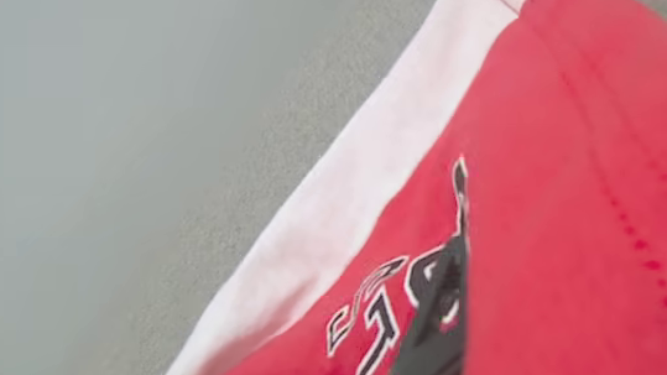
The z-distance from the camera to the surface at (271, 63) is 63.7 centimeters.
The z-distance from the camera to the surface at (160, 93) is 65.2 centimeters.
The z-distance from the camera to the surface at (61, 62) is 62.1 centimeters.
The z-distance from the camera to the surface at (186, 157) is 70.9 centimeters.
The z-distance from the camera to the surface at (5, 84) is 63.3 centimeters.
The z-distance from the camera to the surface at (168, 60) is 62.8 centimeters.
